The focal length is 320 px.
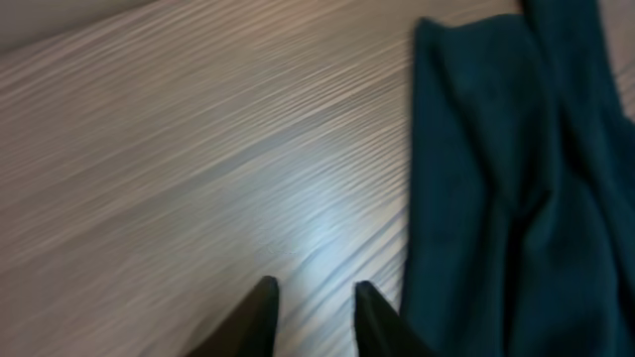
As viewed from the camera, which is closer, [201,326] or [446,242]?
[201,326]

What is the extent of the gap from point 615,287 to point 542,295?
0.064 m

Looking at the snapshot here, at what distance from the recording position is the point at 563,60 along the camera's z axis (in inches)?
12.12

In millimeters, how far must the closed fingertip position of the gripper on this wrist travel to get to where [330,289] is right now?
140

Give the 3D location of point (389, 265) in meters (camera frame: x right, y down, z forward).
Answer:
(0.052, 0.063, 0.237)

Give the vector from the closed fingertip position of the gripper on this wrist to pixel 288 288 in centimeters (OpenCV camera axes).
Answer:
(-2.0, 4.2, 13.0)

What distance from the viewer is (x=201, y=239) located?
228mm

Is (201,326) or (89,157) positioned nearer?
(201,326)

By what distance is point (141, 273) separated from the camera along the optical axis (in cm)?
21.7

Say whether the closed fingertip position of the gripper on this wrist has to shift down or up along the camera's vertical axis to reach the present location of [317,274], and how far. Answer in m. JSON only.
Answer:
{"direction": "down", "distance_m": 0.034}

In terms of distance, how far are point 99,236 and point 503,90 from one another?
0.348 metres

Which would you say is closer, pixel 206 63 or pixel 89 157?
pixel 89 157

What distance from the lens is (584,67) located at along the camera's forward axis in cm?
30.7

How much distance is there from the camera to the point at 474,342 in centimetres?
22.6

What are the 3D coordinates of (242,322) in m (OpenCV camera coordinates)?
(-0.016, 0.029, 0.065)

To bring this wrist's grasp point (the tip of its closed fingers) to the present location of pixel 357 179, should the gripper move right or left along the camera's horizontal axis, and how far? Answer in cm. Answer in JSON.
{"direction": "right", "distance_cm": 3.1}

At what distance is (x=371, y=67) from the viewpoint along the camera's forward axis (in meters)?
0.285

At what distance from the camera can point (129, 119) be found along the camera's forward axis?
247 mm

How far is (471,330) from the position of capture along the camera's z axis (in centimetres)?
22.8

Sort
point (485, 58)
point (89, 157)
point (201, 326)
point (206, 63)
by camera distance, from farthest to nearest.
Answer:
1. point (485, 58)
2. point (206, 63)
3. point (89, 157)
4. point (201, 326)

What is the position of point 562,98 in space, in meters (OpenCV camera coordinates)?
(0.225, -0.075, 0.295)

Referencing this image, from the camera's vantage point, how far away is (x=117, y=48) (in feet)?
0.865

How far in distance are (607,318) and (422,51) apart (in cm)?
25.9

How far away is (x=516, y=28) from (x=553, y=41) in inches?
1.48

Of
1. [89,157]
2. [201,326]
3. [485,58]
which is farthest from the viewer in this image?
[485,58]

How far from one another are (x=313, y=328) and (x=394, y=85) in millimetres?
207

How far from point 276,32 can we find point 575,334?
13.25 inches
